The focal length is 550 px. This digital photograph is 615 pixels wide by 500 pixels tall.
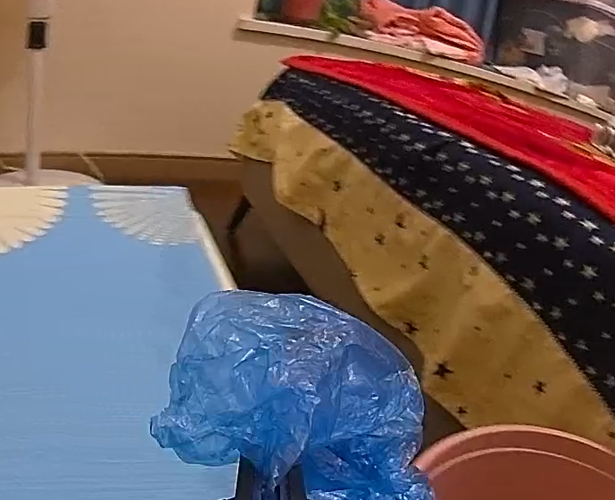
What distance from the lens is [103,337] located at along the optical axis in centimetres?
33.3

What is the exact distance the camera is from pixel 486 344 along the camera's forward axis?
476 mm

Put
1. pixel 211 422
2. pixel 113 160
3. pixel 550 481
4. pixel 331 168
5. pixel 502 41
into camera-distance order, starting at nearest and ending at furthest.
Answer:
1. pixel 211 422
2. pixel 550 481
3. pixel 331 168
4. pixel 113 160
5. pixel 502 41

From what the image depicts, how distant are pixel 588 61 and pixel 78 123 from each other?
6.400 feet

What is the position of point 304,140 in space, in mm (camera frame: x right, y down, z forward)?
(-3, -178, 884)

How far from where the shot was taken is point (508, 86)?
1.852 meters

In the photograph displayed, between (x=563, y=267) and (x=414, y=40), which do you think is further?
(x=414, y=40)

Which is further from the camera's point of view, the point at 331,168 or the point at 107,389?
the point at 331,168

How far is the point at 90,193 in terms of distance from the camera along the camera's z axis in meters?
0.531

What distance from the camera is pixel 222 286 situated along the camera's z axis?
0.404 meters

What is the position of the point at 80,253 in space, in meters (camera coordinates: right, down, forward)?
(-0.185, -0.001, 0.425)

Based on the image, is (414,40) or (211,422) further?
(414,40)

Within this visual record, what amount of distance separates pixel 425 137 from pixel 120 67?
107.6 cm

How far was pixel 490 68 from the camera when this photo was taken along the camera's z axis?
76.83 inches

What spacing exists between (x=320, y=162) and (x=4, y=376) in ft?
2.037

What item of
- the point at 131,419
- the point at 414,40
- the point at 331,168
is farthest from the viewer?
the point at 414,40

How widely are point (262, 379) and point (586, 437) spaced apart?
360 millimetres

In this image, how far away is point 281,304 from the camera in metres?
0.136

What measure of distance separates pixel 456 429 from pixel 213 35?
129.9cm

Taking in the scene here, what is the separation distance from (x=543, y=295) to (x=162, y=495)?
341mm

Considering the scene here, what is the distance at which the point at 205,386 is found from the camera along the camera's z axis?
114 mm

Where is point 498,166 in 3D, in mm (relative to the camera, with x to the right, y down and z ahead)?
(188, -86, 520)

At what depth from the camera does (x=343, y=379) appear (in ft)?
0.415
